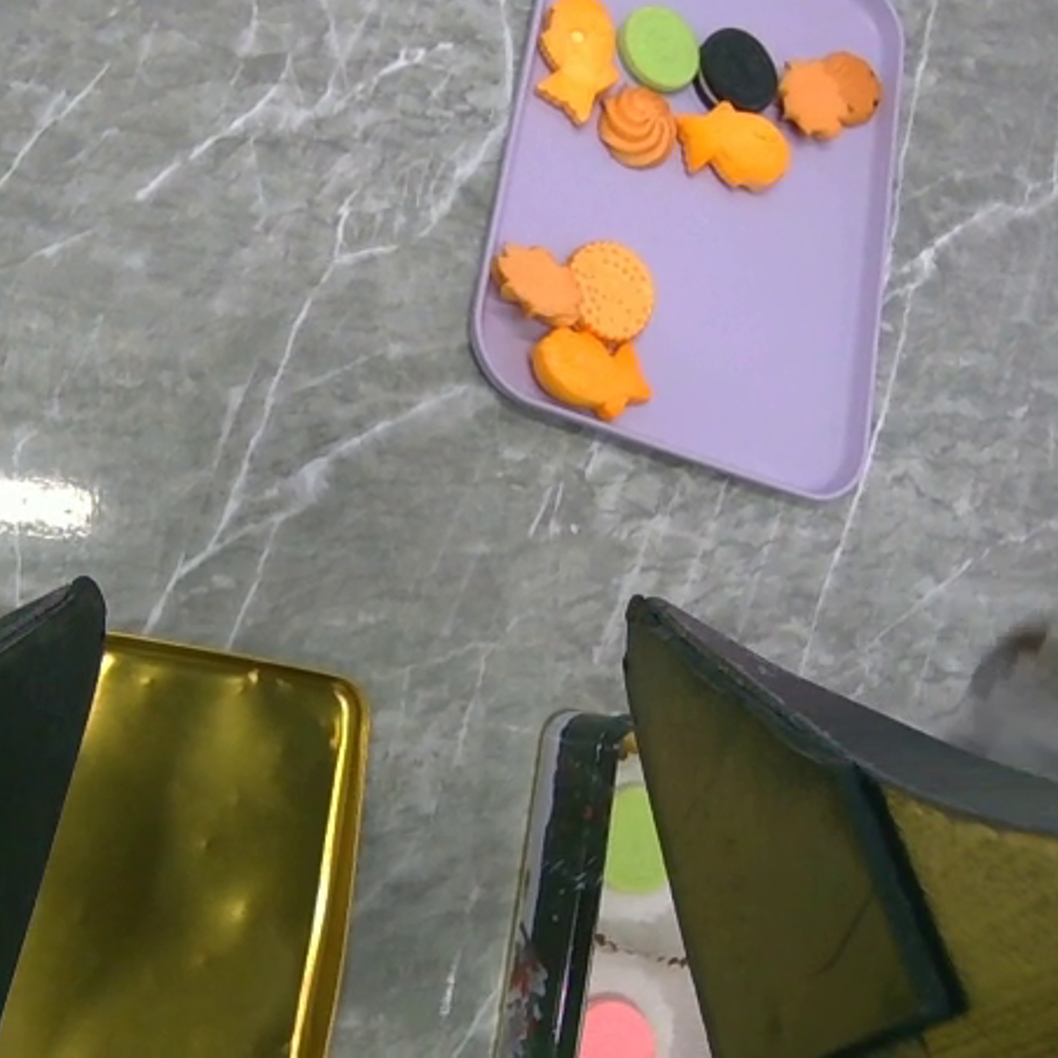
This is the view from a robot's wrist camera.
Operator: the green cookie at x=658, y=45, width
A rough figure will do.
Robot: 4 centimeters
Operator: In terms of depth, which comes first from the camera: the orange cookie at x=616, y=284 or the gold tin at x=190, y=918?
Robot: That's the gold tin.
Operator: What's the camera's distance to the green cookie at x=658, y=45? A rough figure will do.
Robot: Roughly 45 centimeters.
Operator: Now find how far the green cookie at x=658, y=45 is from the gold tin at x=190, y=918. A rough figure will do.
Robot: The distance is about 45 centimeters.
